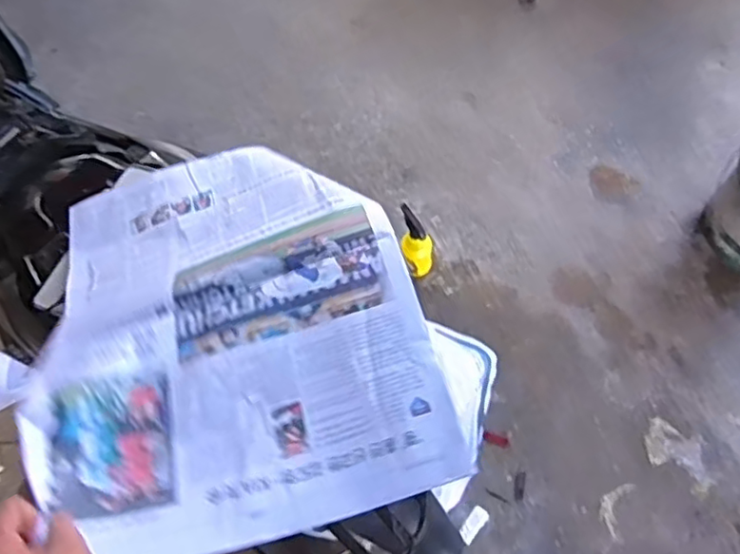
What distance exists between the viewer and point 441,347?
3.896 ft

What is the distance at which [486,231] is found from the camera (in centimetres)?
167.5

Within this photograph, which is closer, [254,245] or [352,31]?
[254,245]

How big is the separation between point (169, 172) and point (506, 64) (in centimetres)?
131.2

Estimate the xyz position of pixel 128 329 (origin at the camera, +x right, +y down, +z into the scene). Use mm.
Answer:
(-256, 56, 685)

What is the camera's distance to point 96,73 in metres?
1.975

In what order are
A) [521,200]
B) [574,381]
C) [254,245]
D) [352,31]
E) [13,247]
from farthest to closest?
[352,31]
[521,200]
[574,381]
[13,247]
[254,245]

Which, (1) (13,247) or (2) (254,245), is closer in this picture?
(2) (254,245)

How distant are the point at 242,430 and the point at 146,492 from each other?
9.7 cm

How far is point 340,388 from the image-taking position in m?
0.615

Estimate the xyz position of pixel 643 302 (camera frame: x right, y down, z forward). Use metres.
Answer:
(0.697, 0.065, 1.560)

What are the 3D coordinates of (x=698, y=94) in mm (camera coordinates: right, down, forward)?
(977, -542, 1818)

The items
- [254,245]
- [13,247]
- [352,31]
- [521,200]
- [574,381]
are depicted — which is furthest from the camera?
[352,31]

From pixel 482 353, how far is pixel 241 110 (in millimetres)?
1071

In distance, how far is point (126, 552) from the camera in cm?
53.7

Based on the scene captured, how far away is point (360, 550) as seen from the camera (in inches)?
21.94

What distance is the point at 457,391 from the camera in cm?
115.1

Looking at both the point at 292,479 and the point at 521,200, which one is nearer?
the point at 292,479

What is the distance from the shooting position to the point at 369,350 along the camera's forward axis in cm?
62.5

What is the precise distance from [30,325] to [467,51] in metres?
1.495

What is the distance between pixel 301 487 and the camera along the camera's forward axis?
57.0 centimetres

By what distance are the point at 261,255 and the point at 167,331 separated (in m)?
0.130

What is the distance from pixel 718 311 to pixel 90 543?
4.957ft
